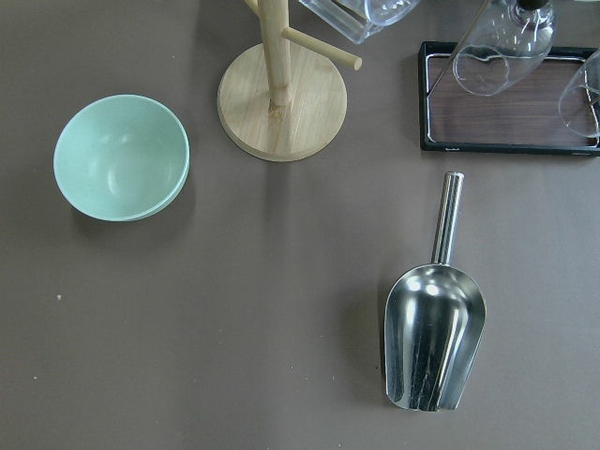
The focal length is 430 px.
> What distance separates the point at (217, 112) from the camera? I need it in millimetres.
The point at (217, 112) sits about 506 mm away.
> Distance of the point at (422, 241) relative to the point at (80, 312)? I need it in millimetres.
Somewhere around 372 mm.
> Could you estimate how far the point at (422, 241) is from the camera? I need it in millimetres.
Estimated at 474 mm.
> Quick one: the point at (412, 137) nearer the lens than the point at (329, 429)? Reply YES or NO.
NO.
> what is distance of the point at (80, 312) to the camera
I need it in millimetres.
Roughly 454 mm.
